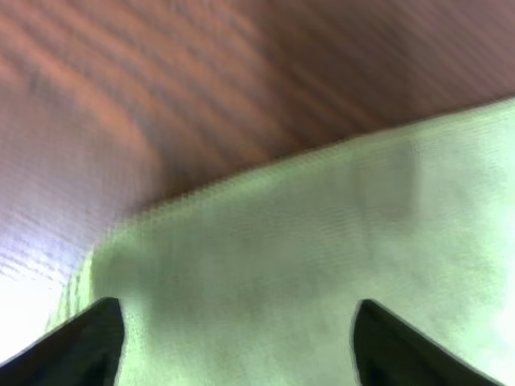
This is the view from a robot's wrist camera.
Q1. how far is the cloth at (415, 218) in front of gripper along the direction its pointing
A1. approx. 7.1 centimeters

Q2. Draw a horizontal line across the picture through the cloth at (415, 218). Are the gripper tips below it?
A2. yes

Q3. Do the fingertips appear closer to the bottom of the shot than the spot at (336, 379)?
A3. no

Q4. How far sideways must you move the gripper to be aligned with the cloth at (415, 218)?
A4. right: 8.5 centimeters

